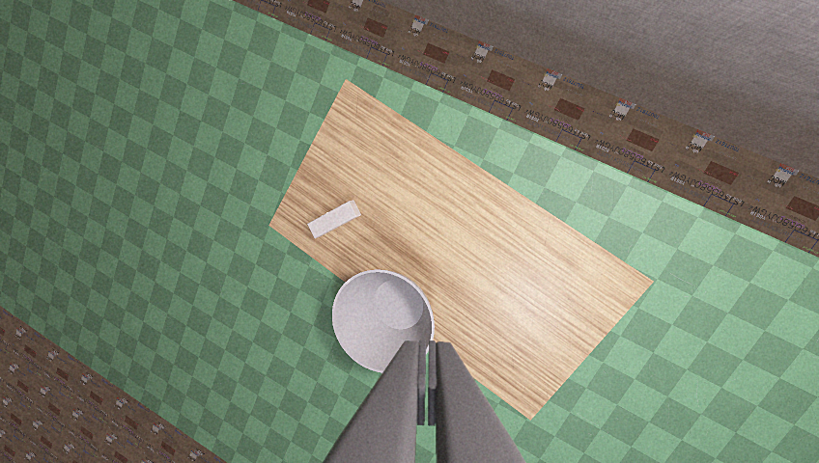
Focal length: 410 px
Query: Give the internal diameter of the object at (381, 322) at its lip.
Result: 126 mm
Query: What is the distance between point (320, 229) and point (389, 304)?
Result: 141 mm
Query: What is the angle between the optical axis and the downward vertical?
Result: 18 degrees
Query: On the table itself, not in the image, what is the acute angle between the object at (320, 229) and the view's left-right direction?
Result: 27 degrees
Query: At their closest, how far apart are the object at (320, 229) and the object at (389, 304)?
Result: 80 mm
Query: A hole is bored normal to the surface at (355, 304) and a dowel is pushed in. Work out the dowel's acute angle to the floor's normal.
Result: 67 degrees
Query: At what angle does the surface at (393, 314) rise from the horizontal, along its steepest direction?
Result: 0 degrees
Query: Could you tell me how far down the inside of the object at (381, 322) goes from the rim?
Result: 68 mm
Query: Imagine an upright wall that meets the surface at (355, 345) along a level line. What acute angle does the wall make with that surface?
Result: 19 degrees
